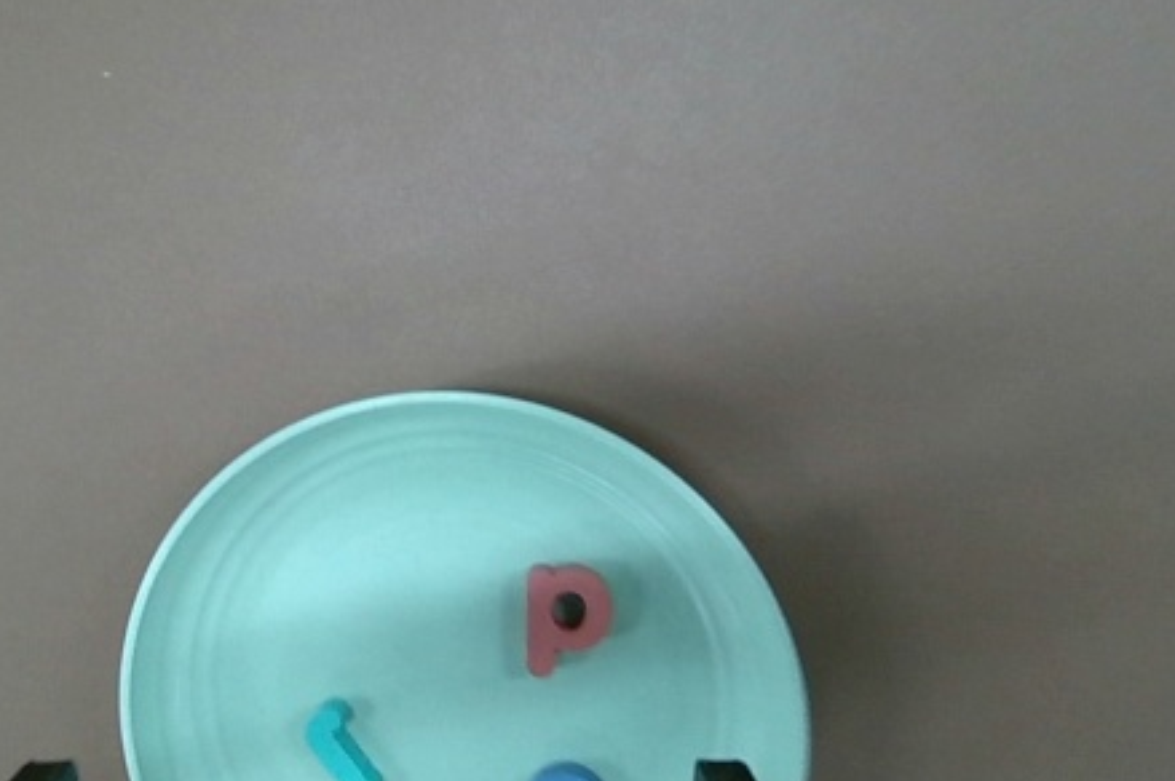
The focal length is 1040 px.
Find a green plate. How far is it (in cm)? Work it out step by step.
Location: (234, 621)
Endpoints: (121, 707), (806, 707)
Size in pixels = 806 - 121 = 685 px
Physical size ≈ 19.4 cm
Depth = focal length · physical size / size in pixels = 1040 · 19.4 / 685 = 29.5 cm
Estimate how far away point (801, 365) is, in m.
0.290
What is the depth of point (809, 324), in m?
0.288
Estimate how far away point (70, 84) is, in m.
0.307
